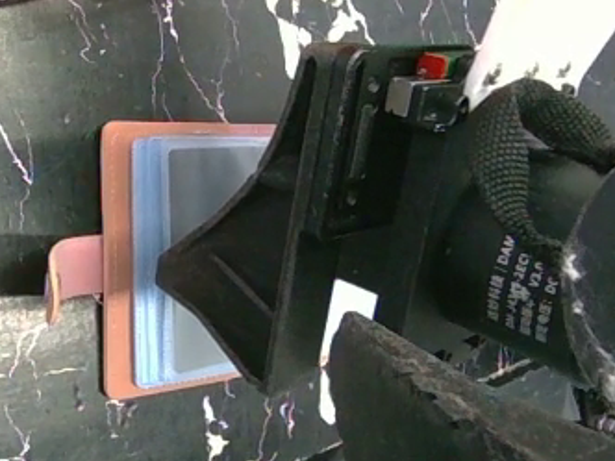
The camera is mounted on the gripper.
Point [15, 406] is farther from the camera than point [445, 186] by 2.1 inches.
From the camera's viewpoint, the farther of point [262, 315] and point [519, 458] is point [262, 315].
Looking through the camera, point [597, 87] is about 20.3 inches away.
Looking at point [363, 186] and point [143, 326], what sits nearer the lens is point [363, 186].
